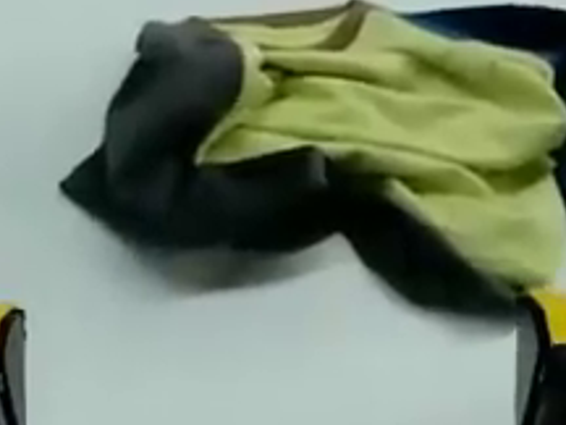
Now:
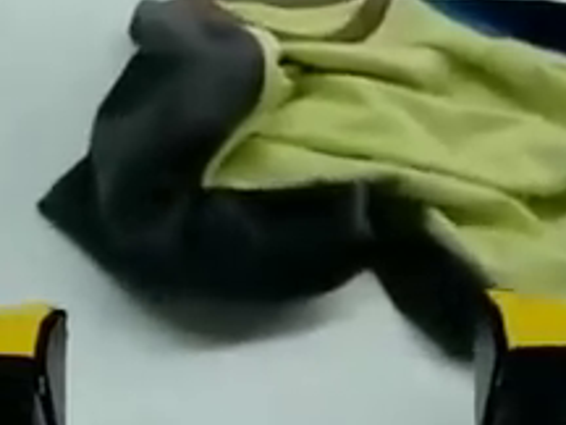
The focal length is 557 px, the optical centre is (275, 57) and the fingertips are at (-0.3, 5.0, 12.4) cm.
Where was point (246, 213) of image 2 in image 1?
[231, 184]
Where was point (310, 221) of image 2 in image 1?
[284, 188]
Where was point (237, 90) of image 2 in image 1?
[220, 86]
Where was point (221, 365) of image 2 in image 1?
[208, 309]
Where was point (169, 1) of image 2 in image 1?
[171, 24]
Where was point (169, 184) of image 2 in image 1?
[166, 163]
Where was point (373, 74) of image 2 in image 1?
[345, 75]
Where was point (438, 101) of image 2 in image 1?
[402, 94]
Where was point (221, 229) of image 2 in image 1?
[209, 197]
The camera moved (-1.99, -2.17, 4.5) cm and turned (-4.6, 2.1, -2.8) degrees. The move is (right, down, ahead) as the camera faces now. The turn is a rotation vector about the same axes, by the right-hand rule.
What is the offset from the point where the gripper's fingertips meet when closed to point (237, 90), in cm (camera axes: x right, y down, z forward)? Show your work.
Match in image 1: (220, 86)
Lens distortion: small
With the camera's turn undone = (220, 86) rotated by (4.6, -2.1, 2.8) degrees = (199, 38)
Parallax in y = 38 - 90 = -52 px
Pixels from centre = 38 - 57 = -19 px
Depth = (focal length * move down - pixels from centre * move ahead) / parallax = (557 * (-2.17) - (-19) * 4.5) / (-52) = (-1208.69 - (-85.5)) / (-52) = -1123.19 / (-52) = 21.6 cm
Right of the camera = (x - centre x) * depth / focal length = (237 - 275) * 21.6 / 557 = -1.5 cm
Down from the camera = (y - centre y) * depth / focal length = (90 - 57) * 21.6 / 557 = 1.3 cm
From the fingertips = (right, down, depth) - fingertips = (-1.5, 1.3, 21.6) - (-0.3, 5.0, 12.4) = (-1.2, -3.7, 9.2) cm
Is that point where the fingertips would close? no
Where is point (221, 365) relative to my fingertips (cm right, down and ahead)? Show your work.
Match in image 1: (208, 309)
Lens distortion: too large to triangulate
Depth ~ 16.3 cm
Right of the camera ~ -1.8 cm
Down from the camera ~ 10.2 cm
From the fingertips = (right, down, depth) - fingertips = (-1.8, 10.2, 16.3) - (-0.3, 5.0, 12.4) = (-1.5, 5.2, 3.9) cm
Is that point where the fingertips would close? no
